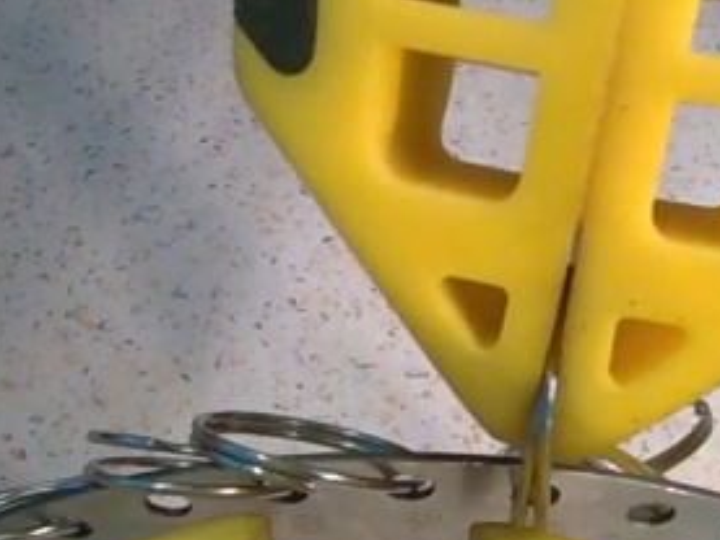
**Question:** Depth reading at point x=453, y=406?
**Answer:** Around 26.5 cm.

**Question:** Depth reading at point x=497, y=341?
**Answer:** Around 7.6 cm.

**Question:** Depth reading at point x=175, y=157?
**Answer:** Around 31.6 cm.

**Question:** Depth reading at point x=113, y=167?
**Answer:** Around 31.0 cm.

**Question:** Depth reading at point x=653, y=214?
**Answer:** Around 7.0 cm.

